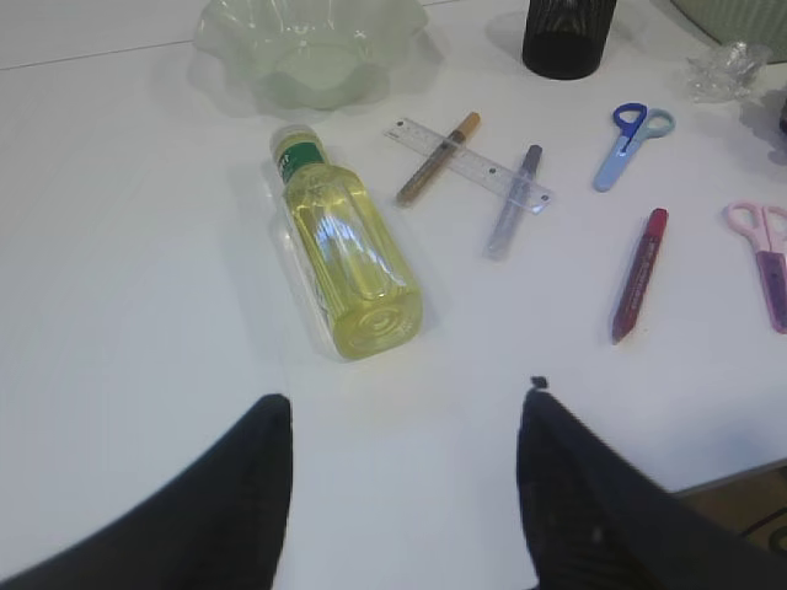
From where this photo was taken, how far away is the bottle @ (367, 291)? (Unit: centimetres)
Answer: The bottle @ (367, 291) sits about 36.9cm away.
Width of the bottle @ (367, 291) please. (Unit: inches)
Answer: My estimate is 2.2in.
